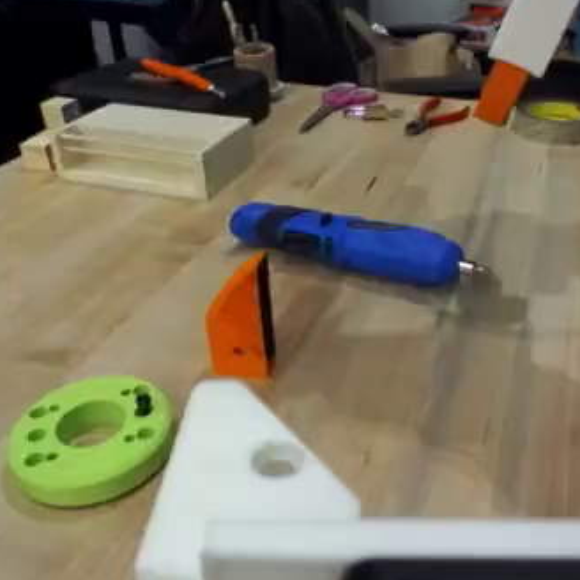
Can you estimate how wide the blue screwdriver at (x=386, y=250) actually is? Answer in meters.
0.042 m

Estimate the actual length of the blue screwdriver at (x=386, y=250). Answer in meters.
0.225 m

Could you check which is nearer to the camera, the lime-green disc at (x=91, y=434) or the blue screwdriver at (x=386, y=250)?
The lime-green disc

